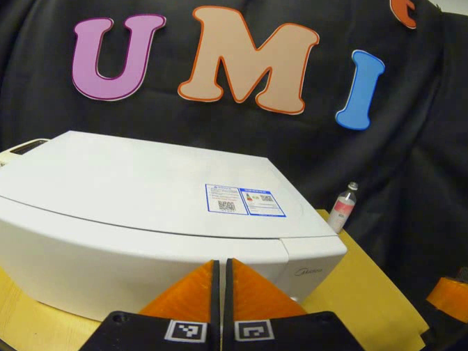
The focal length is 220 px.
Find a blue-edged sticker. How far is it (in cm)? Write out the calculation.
Pixel: (232, 200)
Endpoints: (206, 197), (278, 204)
Apparent span = √((278 − 206)² + (204 − 197)²) = 72 px
True span ≈ 8.0 cm
Distance = focal length × true span ÷ apparent span = 220 × 8.0 ÷ 72 = 24.4 cm
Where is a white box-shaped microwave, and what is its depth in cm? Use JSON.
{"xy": [108, 211], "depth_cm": 16.8}
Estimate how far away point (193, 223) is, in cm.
18.1
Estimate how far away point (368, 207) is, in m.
0.712
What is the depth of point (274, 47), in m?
0.486
